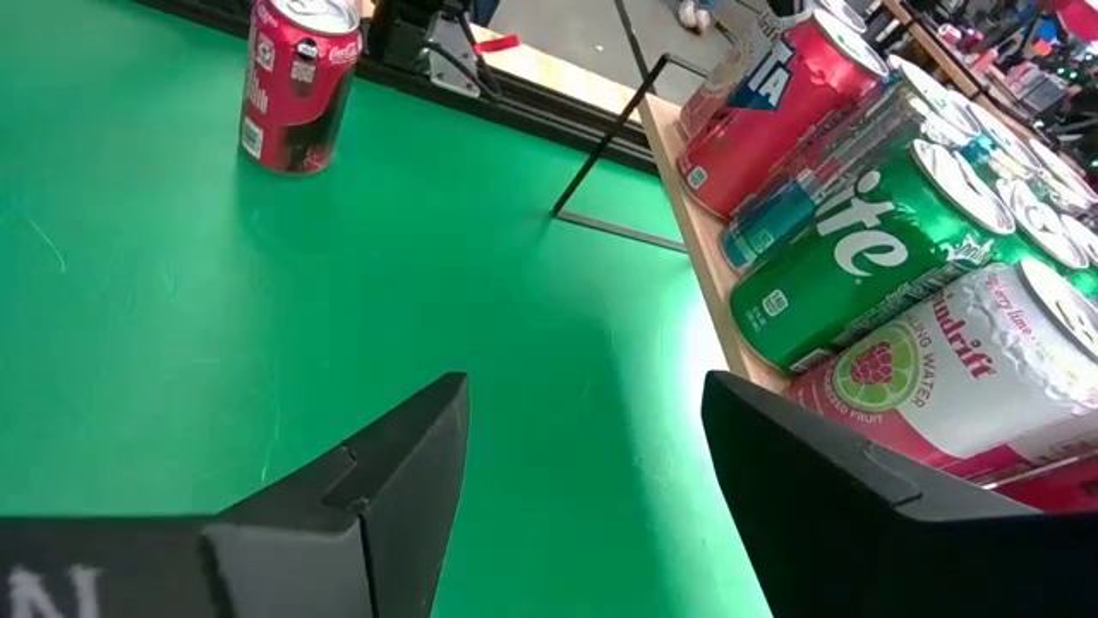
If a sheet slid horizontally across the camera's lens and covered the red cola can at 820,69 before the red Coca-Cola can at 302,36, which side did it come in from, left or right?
right
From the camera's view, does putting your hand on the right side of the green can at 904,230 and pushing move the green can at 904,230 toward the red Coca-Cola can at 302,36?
yes
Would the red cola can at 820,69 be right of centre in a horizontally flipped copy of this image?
no
